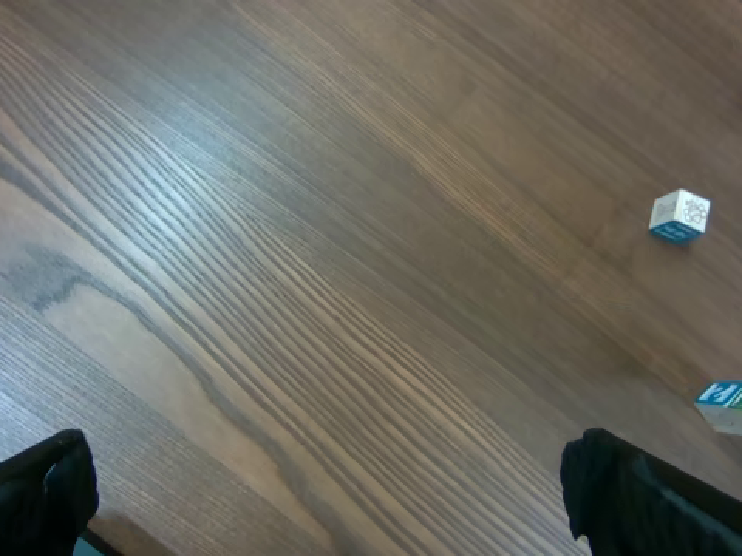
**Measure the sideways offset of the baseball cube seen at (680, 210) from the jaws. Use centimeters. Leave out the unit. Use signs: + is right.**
+28.7

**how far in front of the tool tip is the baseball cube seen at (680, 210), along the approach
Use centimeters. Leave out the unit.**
32.9

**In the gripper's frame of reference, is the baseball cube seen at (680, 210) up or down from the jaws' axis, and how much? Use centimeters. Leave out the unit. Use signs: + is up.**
-5.9

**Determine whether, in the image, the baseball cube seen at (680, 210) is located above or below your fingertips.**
above

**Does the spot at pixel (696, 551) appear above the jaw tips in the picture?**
no

